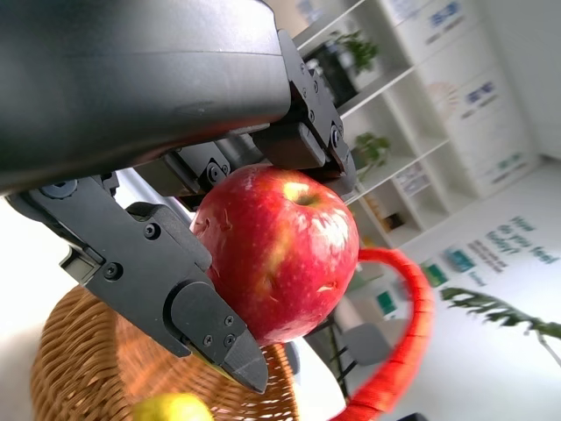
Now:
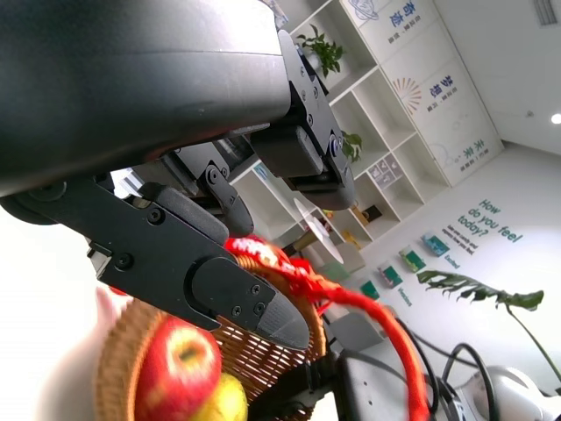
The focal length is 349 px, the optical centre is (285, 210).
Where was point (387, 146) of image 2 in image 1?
[416, 152]
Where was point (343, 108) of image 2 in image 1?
[372, 110]
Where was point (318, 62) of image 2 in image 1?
[351, 60]
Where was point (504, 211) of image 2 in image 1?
[539, 230]
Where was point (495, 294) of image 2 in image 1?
[528, 320]
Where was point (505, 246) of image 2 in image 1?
[537, 268]
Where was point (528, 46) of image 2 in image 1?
out of view
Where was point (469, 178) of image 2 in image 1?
[502, 192]
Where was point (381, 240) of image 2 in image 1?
[402, 250]
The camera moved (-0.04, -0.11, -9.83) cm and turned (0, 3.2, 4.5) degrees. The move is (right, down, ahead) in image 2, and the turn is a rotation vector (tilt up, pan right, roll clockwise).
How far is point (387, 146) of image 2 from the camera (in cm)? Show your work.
In image 1: (416, 152)
Lens distortion: small
Corrected for the turn = (416, 152) rotated by (0, -3.2, -4.5) degrees = (389, 144)
Disparity in x = 389 − 387 = 2 px, too small to triangulate
Depth by eye ≈ 352.5 cm
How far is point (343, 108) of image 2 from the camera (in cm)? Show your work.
In image 1: (372, 110)
Lens distortion: small
Corrected for the turn = (372, 110) rotated by (0, -3.2, -4.5) degrees = (344, 105)
Disparity in y = 105 − 108 = -3 px, too small to triangulate
Depth by eye ≈ 349.4 cm
